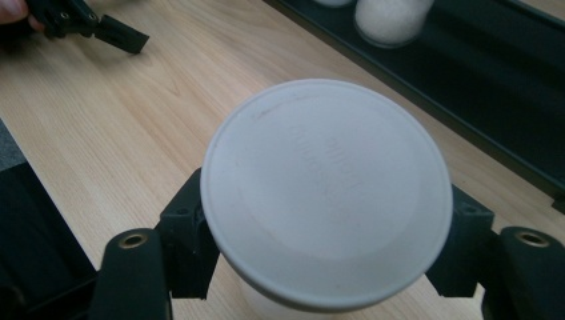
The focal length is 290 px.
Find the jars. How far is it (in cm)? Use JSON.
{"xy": [389, 16], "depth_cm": 25.0}
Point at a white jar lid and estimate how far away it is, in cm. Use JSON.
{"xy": [325, 194], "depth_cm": 7.0}
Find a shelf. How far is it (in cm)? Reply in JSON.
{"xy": [493, 86], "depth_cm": 26.5}
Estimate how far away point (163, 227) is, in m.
0.071
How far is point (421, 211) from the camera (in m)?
0.069
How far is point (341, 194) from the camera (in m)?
0.070
